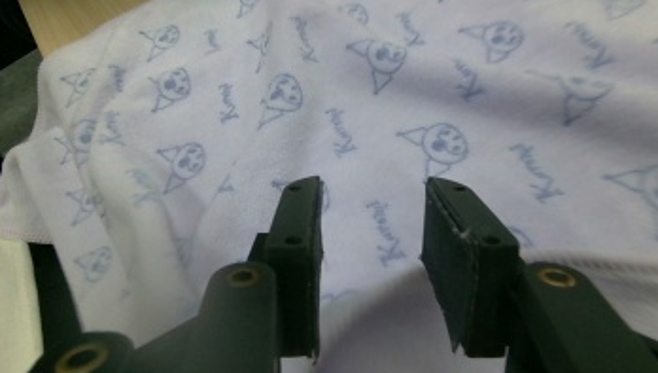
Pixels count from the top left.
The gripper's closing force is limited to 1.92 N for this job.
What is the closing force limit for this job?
The closing force limit is 1.92 N.
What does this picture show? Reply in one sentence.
A dark two-fingered gripper is held open over a white cloth printed with blue cartoon animal faces and lettering.
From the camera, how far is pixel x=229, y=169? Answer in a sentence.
From the viewpoint of this photo, pixel x=229, y=169 is 8.4 inches away.
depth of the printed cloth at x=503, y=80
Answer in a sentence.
Relative to the camera, the printed cloth at x=503, y=80 sits at a depth of 7.6 inches.
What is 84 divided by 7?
84 divided by 7 is 12.
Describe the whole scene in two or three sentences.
A soft white cloth with a repeating blue print of cartoon animal faces and lettering fills most of the view, with some folds in it. Two dark gripper fingers reach in from the bottom, spaced apart. A bit of a light brown surface shows at the top left.
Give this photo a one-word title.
Fabric
